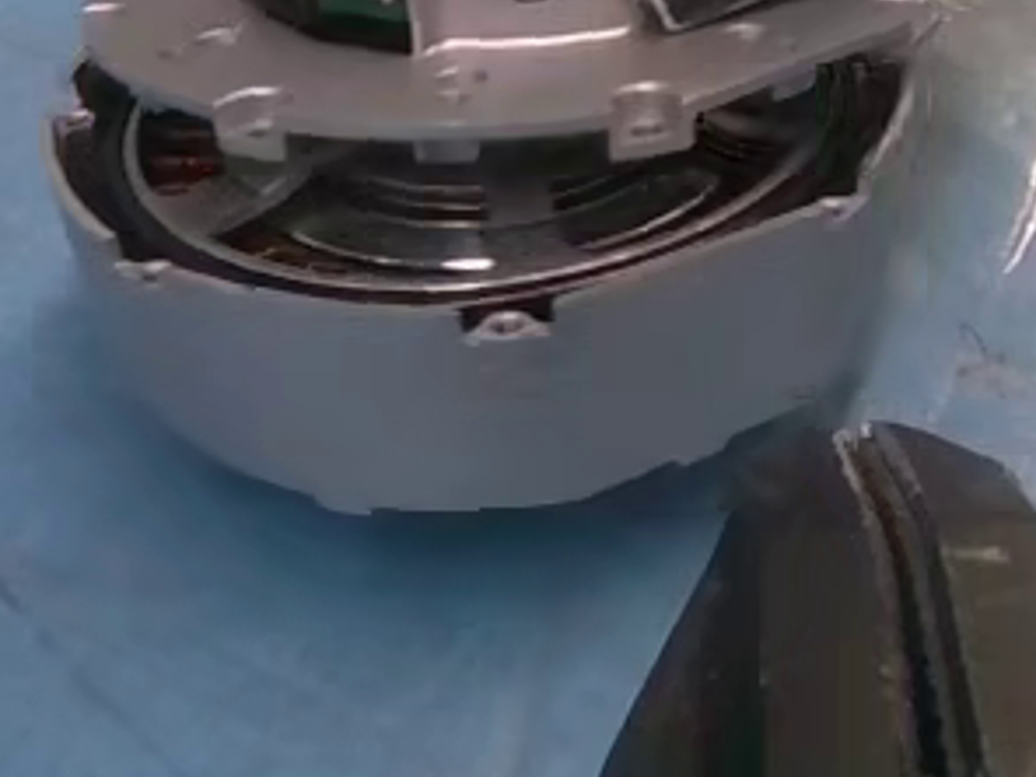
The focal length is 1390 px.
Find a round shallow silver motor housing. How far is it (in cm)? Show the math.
Location: (435, 236)
Opposite edges: (54, 173), (901, 173)
Size in pixels = 901 − 54 = 847 px
Physical size ≈ 8.2 cm
Depth = focal length × physical size / size in pixels = 1390 × 8.2 / 847 = 13.5 cm
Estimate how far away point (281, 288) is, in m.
0.119
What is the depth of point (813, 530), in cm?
8.0
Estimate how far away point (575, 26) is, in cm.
13.0
